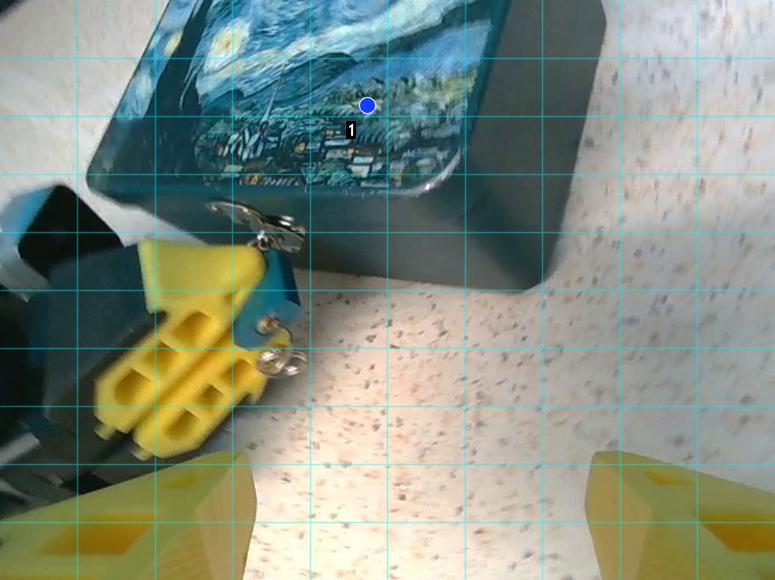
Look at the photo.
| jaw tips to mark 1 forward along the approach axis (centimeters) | 8.7 |
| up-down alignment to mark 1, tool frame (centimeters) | up by 4.8 |
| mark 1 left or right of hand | left |
